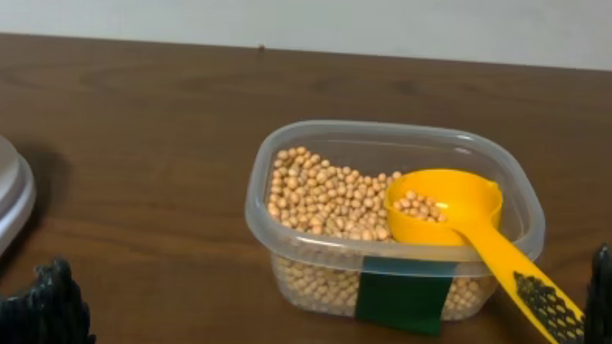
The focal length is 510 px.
[INFO] range to the container seen at (322, 263): 241 mm
[INFO] the yellow scoop seen at (468, 195) separation from fingertips: 221 mm
